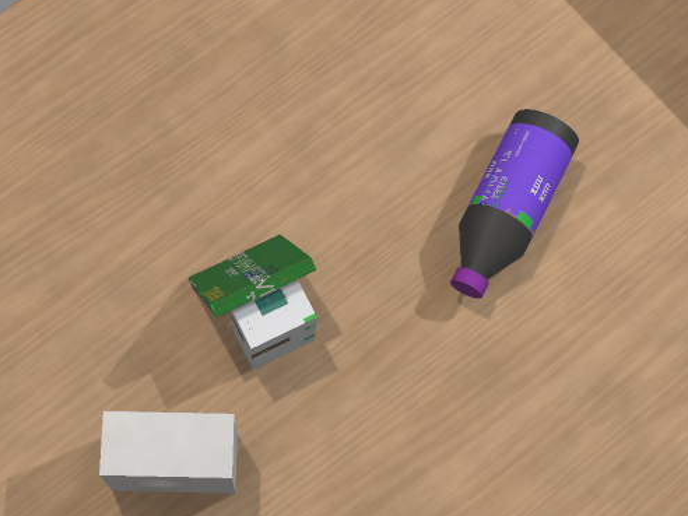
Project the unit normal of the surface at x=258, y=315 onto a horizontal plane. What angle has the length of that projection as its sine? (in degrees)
About 0 deg
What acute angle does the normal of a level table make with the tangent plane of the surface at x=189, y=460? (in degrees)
About 90 deg
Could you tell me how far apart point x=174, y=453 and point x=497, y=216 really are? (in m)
About 0.34 metres
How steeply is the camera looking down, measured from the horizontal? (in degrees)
About 73 deg
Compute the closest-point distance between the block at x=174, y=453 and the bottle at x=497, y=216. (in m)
About 0.22 metres
